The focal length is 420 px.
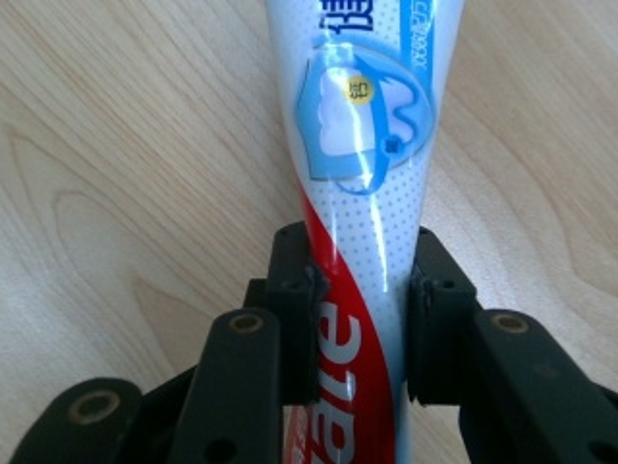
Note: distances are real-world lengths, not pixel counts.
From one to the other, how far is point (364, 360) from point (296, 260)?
0.93 inches

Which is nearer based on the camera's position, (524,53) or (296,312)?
(296,312)

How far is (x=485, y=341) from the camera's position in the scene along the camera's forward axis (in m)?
0.07

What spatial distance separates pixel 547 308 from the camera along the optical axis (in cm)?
15.2

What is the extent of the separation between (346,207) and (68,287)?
12.1 cm

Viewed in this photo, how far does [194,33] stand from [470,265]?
13.5cm

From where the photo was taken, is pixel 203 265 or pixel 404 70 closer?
pixel 404 70

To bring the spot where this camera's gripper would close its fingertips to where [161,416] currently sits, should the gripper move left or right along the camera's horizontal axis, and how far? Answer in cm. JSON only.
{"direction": "left", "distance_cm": 3.2}

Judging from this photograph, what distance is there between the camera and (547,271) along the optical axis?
0.503 ft

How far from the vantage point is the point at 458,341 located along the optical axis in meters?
0.08

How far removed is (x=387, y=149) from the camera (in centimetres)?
7.8

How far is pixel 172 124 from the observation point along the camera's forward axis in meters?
0.16

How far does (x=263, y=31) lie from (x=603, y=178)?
140mm

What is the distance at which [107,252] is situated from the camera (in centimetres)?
15.2

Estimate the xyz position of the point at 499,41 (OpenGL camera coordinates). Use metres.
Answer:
(0.073, 0.074, -0.160)

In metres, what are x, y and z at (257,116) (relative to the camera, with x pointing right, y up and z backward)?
(-0.019, 0.043, -0.157)

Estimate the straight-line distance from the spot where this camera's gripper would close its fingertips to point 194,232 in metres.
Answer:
0.07

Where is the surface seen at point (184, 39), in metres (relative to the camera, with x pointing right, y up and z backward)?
(-0.047, 0.073, -0.159)

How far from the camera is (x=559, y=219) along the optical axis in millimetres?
155

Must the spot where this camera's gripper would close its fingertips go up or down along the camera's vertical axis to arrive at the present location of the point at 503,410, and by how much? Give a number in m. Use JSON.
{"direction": "down", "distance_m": 0.018}

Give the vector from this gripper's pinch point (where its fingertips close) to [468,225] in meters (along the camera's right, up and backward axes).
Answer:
(0.049, 0.009, -0.042)

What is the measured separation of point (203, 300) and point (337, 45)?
0.339 feet

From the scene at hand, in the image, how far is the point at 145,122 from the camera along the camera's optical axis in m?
0.16

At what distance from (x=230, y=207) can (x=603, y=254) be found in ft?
0.46

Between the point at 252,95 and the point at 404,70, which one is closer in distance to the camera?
the point at 404,70
